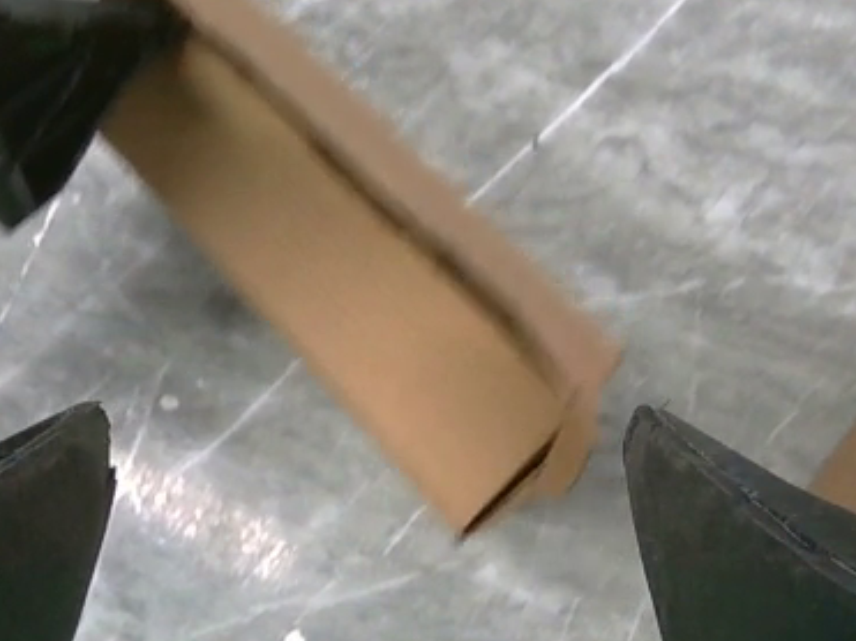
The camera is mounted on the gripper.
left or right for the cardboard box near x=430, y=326 right
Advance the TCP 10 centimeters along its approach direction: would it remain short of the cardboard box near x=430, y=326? no
